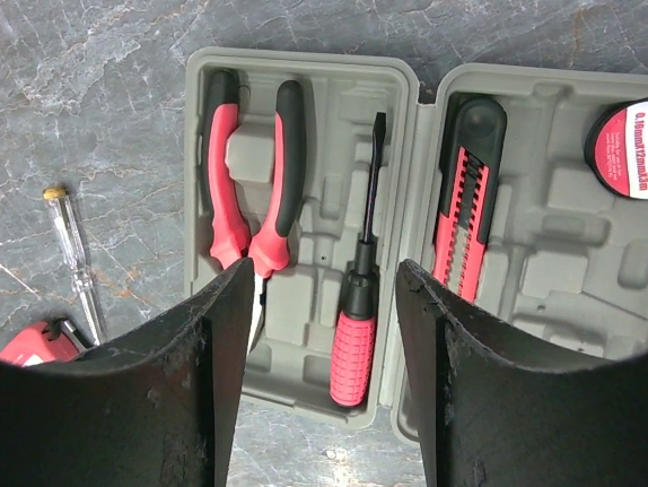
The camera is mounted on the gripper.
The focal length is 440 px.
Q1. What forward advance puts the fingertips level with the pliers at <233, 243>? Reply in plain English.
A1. The remaining forward travel before the fingers are even with the pliers at <233, 243> is 6.4 cm.

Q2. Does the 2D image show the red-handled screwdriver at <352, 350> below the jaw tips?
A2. Yes.

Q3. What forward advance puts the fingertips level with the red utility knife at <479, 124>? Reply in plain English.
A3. The remaining forward travel before the fingers are even with the red utility knife at <479, 124> is 8.0 cm.

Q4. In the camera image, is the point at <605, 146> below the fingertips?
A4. No.

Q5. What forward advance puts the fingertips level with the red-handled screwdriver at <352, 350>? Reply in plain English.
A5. The remaining forward travel before the fingers are even with the red-handled screwdriver at <352, 350> is 1.5 cm.

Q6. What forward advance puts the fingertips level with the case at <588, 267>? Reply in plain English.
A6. The remaining forward travel before the fingers are even with the case at <588, 267> is 3.3 cm.

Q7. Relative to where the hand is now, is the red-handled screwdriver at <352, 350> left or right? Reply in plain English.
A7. Aligning the TCP with the red-handled screwdriver at <352, 350> requires a shift to the right.

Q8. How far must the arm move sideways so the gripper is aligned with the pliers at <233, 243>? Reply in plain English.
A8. The side offset from the fingertips to the pliers at <233, 243> works out to 5.1 cm left.

